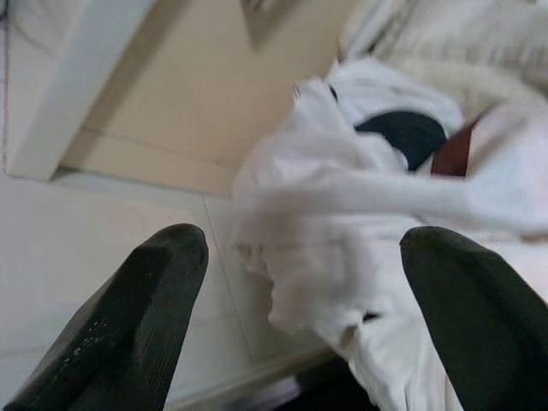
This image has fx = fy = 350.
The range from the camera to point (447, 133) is 22.6 cm.
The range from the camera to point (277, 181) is 27.9 cm.
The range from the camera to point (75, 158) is 34.0 cm.
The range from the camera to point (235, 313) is 42.7 cm.
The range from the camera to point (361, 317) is 23.7 cm.
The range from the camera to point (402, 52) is 25.0 cm.
